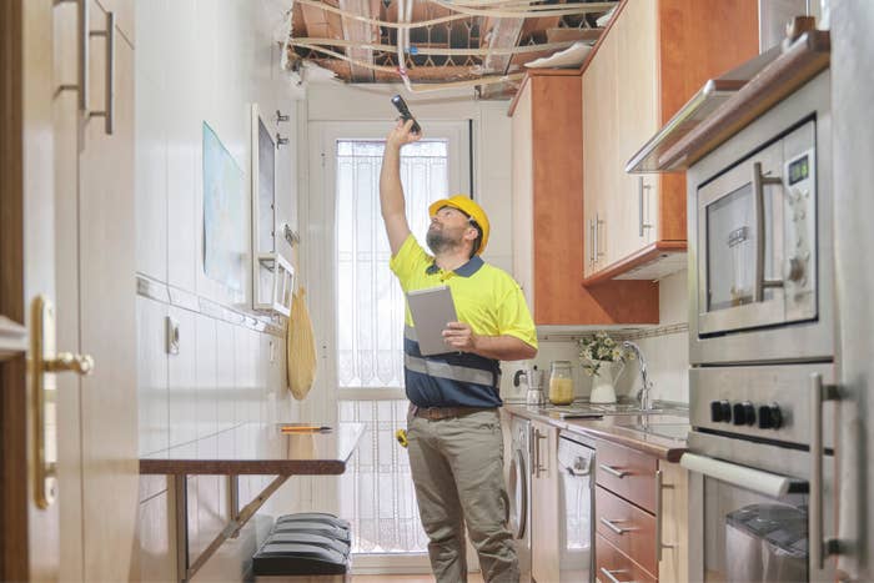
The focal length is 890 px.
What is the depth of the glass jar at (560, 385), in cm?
432.4
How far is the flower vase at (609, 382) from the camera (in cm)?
431.2
